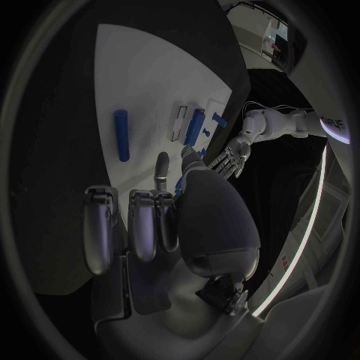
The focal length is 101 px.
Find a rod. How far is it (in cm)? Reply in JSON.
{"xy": [121, 135], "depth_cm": 9.4}
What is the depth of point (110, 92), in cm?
7.0
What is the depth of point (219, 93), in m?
0.217
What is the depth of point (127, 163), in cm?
13.9
